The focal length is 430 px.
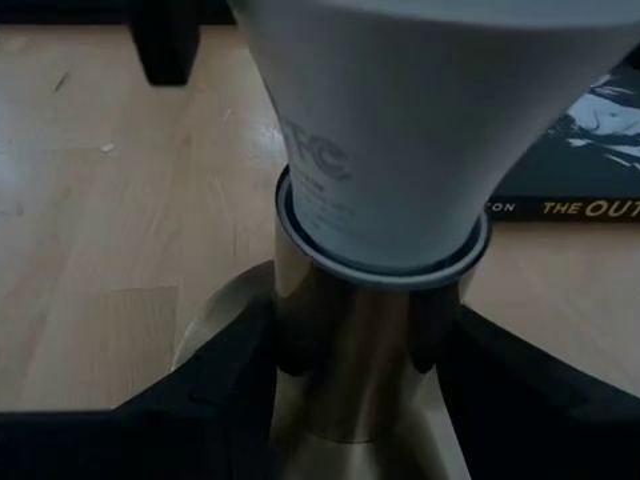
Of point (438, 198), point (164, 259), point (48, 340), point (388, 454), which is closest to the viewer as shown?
point (438, 198)

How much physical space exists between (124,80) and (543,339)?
26.6 centimetres

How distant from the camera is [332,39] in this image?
0.143 feet

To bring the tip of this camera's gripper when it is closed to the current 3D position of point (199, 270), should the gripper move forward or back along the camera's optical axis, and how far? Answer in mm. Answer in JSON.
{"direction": "forward", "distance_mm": 51}

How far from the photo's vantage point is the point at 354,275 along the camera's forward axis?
0.069m

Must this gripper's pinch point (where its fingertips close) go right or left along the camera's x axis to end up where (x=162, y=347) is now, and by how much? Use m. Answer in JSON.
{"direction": "left", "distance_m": 0.059}

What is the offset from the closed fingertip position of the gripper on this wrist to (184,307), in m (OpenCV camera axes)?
(-0.056, 0.004, 0.039)

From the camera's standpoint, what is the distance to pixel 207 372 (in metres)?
0.068

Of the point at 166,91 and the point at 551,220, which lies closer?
the point at 551,220

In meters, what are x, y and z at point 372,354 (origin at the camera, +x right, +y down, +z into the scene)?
(0.010, 0.022, 0.082)

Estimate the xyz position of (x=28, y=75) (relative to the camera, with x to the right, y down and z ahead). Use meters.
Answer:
(-0.180, -0.102, 0.263)

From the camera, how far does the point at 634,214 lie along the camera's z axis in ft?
0.636

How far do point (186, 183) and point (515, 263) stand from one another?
0.147m

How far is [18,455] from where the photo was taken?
0.036 metres

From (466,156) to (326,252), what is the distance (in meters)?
0.028

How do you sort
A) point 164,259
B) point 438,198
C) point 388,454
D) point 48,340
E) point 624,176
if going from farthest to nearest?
point 624,176, point 164,259, point 48,340, point 388,454, point 438,198

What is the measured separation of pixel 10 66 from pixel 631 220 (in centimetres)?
36.2

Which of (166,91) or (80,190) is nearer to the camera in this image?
(80,190)

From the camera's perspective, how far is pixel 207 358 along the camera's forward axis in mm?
72

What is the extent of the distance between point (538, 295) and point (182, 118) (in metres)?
0.198

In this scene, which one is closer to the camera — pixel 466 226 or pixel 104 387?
pixel 466 226

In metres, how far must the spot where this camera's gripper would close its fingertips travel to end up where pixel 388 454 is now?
0.037

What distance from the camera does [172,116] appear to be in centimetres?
23.8

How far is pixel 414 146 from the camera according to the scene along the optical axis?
52 mm

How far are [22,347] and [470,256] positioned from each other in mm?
136

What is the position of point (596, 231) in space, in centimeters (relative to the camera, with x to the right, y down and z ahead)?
(12.3, -0.4, 19.2)

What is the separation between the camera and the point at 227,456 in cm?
6.0
